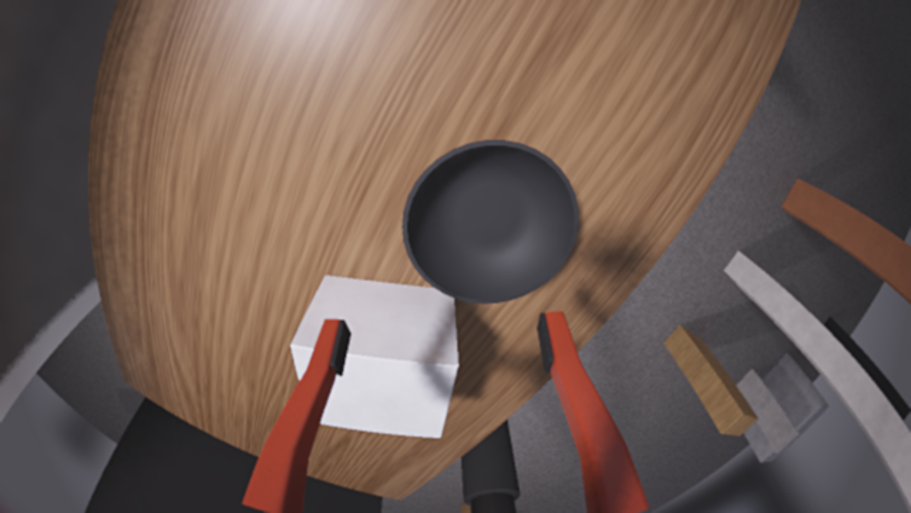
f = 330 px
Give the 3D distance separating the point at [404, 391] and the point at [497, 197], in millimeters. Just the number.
133
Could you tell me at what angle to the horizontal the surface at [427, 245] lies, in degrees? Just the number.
53
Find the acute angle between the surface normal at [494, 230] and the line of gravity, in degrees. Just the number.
0
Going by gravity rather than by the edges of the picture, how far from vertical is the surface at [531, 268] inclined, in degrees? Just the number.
33
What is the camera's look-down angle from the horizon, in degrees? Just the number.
61
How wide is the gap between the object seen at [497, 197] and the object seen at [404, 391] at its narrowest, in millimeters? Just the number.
13
